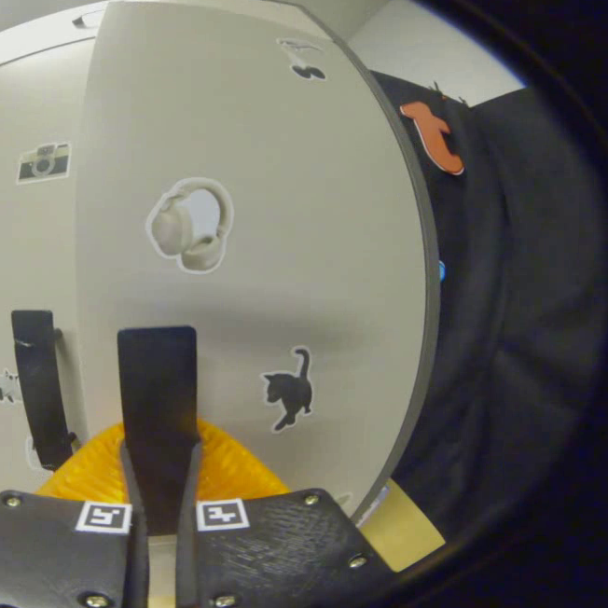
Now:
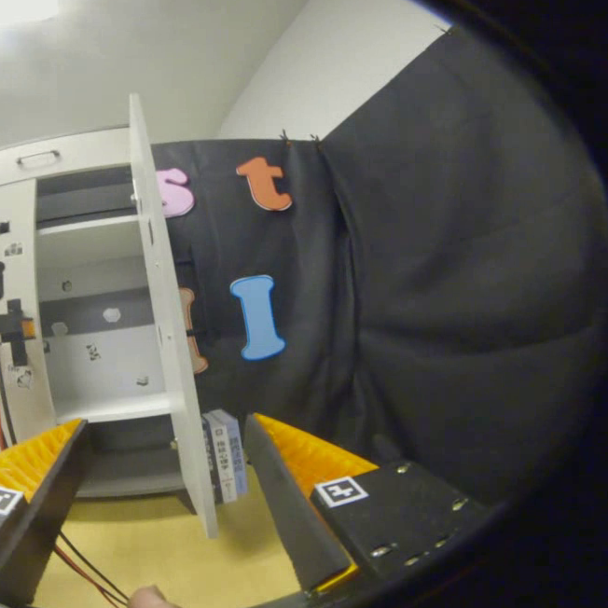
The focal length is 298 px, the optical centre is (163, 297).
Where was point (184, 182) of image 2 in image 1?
hidden
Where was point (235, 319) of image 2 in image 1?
hidden
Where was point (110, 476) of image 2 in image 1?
hidden
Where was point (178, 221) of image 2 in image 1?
hidden
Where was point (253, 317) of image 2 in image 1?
hidden
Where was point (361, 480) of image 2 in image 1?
on the gripper
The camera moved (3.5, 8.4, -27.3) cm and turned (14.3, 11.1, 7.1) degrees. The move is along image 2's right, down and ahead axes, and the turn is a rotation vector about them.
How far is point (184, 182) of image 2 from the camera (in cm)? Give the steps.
Same point in image 1: hidden, so can't triangulate
Estimated depth ≈ 107.6 cm
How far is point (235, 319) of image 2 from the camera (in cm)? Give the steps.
Same point in image 1: hidden, so can't triangulate
Estimated depth ≈ 99.4 cm
